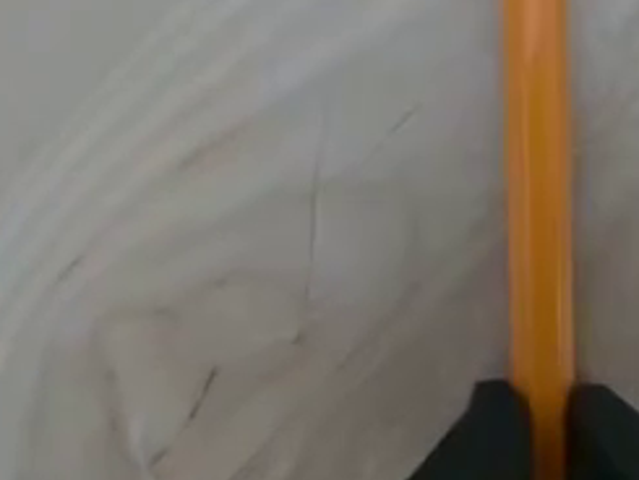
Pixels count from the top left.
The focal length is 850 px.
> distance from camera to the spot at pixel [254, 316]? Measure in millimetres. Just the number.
99
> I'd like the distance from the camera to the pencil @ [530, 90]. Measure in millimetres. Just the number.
88
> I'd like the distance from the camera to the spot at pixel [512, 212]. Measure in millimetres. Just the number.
90
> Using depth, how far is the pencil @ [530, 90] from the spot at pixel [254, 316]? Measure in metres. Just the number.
0.040
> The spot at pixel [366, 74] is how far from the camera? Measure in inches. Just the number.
3.6
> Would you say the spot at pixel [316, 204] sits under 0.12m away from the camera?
Yes.
